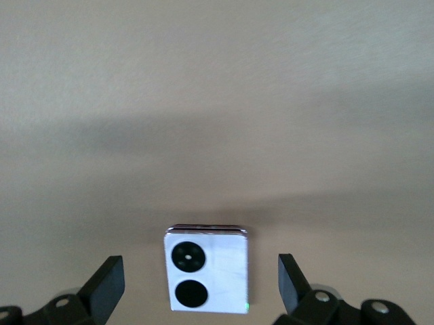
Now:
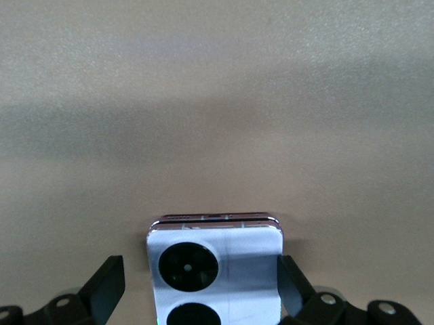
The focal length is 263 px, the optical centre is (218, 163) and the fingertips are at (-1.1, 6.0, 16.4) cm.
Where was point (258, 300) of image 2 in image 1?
[231, 281]
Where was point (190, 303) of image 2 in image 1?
[189, 280]
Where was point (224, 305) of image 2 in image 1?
[210, 282]
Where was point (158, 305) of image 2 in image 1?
[169, 280]
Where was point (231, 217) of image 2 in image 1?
[216, 227]
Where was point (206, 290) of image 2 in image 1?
[199, 272]
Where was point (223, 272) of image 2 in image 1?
[210, 262]
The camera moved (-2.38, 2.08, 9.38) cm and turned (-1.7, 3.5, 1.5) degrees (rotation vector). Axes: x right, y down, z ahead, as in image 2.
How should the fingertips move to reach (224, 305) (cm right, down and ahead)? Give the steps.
Same point in image 1: (210, 282)
Lens distortion: small
Without the rotation = (210, 282) rotated by (1.7, -3.5, -1.5) degrees = (197, 273)
Parallax in y = 273 − 305 = -32 px
Pixels from centre = 273 − 163 = 110 px
Depth = (focal length × move down − pixels from centre × move ahead) ÷ parallax = (263 × 2.08 − 110 × 9.38) ÷ (-32) = (547.04 − 1031.8) ÷ (-32) = -484.76 ÷ (-32) = 15.1 cm
Right of the camera = (x − centre x) × depth ÷ focal length = (224 − 218) × 15.1 ÷ 263 = 0.3 cm
Down from the camera = (y − centre y) × depth ÷ focal length = (305 − 163) × 15.1 ÷ 263 = 8.2 cm
From the fingertips = (right, down, depth) − fingertips = (0.3, 8.2, 15.1) − (-1.1, 6.0, 16.4) = (1.4, 2.2, -1.3) cm
Would the fingertips close on that exact spot? no
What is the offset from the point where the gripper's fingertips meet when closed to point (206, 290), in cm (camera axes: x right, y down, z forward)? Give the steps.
Same point in image 1: (199, 272)
Lens distortion: small
Without the rotation = (199, 272) rotated by (1.7, -3.5, -1.5) degrees = (186, 264)
Parallax in y = 264 − 290 = -26 px
Pixels from centre = 264 − 163 = 101 px
Depth = (focal length × move down − pixels from centre × move ahead) ÷ parallax = (263 × 2.08 − 101 × 9.38) ÷ (-26) = (547.04 − 947.38) ÷ (-26) = -400.34 ÷ (-26) = 15.4 cm
Right of the camera = (x − centre x) × depth ÷ focal length = (206 − 218) × 15.4 ÷ 263 = -0.7 cm
Down from the camera = (y − centre y) × depth ÷ focal length = (290 − 163) × 15.4 ÷ 263 = 7.4 cm
From the fingertips = (right, down, depth) − fingertips = (-0.7, 7.4, 15.4) − (-1.1, 6.0, 16.4) = (0.4, 1.4, -1.0) cm
Would the fingertips close on that exact spot? maybe
